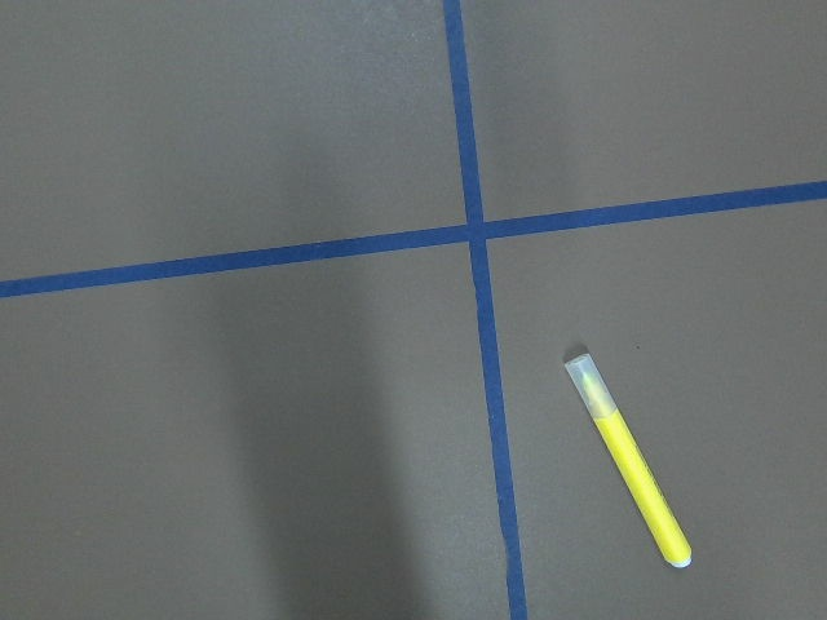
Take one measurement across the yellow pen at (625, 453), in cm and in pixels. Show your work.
True size ≈ 13.7 cm
Edges: (576, 357), (684, 566)
Size in the image = √((684 - 576)² + (566 - 357)²) = 235 px
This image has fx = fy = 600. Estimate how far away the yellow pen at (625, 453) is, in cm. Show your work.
Depth = focal length · true size / size in the image = 600 · 13.7 / 235 = 35.0 cm
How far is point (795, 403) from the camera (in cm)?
34.8
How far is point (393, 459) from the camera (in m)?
0.361
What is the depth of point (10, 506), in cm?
37.4
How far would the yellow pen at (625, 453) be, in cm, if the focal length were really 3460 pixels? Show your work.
Depth = focal length · true size / size in the image = 3460 · 13.7 / 235 = 201.7 cm
